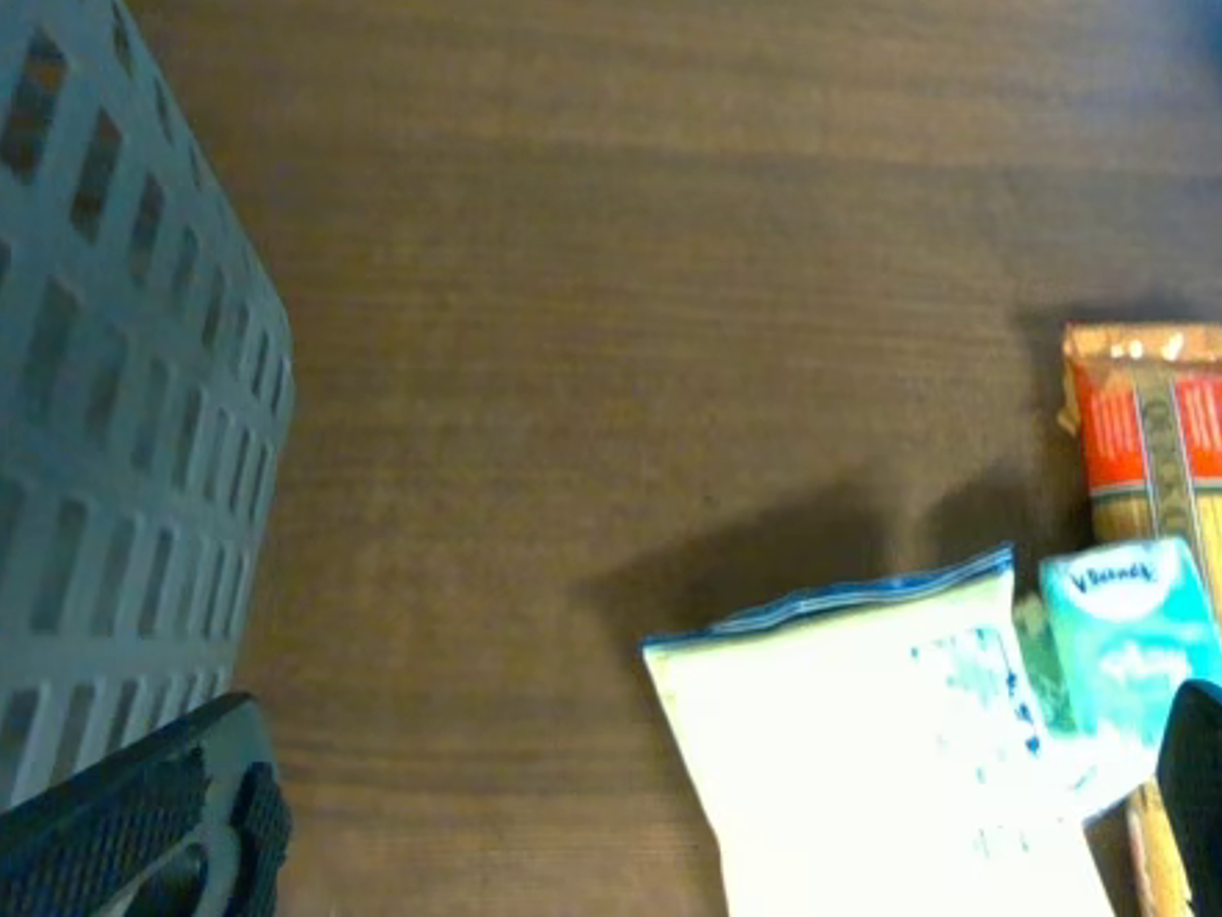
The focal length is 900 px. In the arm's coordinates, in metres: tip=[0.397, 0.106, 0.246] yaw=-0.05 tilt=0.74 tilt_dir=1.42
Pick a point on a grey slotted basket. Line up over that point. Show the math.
Grey slotted basket: at (65, 389)
Spot straight below the gripper: (657, 699)
Error right in the image ≈ -0.130 m
Error up in the image ≈ 0.064 m
Image right, in the arm's axes = (cos(yaw), sin(yaw)) = (cos(-0.05), sin(-0.05)) = (0.999, -0.050)
Image up, in the arm's axes = (-sin(yaw), cos(yaw)) = (0.050, 0.999)
Move = error right * image right + error up * image up = -0.130 * (0.999, -0.050) + 0.064 * (0.050, 0.999) = (-0.127, 0.070) m
New position = tip + move = (0.397, 0.106) + (-0.127, 0.070) = (0.270, 0.176) m
Distance to move = sqrt((-0.127)^2 + 0.070^2) = 0.145 m
Lined up to begin with (within 0.02 m)? 0.145 >= 0.02, so no
